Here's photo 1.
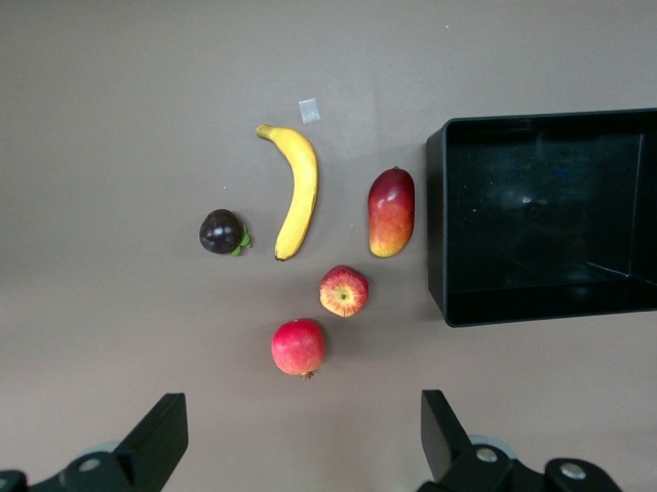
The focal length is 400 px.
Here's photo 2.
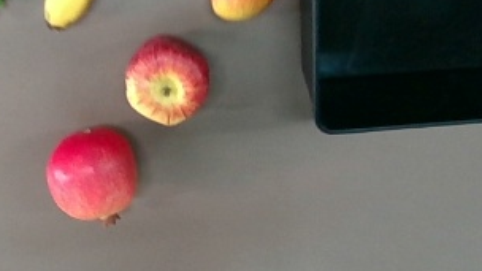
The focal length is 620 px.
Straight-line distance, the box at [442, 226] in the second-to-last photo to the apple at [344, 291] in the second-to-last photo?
~0.154 meters
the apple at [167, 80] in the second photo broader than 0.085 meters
no
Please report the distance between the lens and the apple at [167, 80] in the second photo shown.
~0.481 meters
